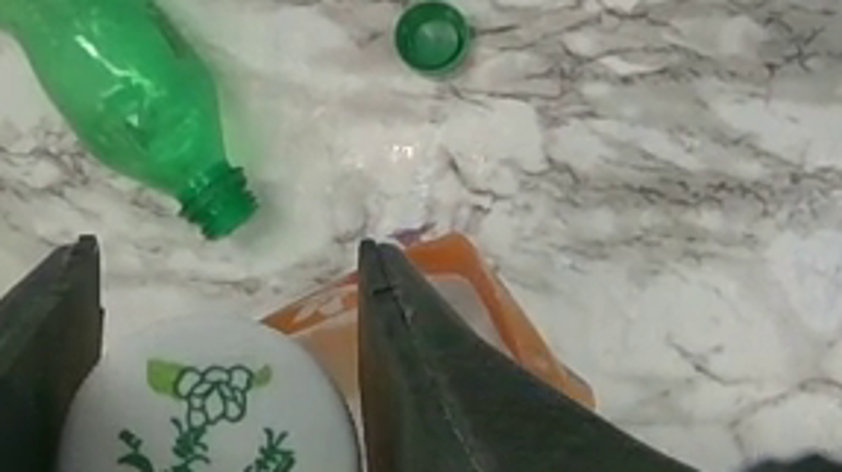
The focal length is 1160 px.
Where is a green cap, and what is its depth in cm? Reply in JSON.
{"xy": [429, 30], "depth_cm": 47.3}
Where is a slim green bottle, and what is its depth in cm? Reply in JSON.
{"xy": [124, 74], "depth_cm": 45.9}
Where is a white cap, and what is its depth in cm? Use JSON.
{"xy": [209, 470], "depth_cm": 11.0}
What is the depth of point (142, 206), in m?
0.51
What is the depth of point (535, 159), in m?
0.47
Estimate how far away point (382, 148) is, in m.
0.48
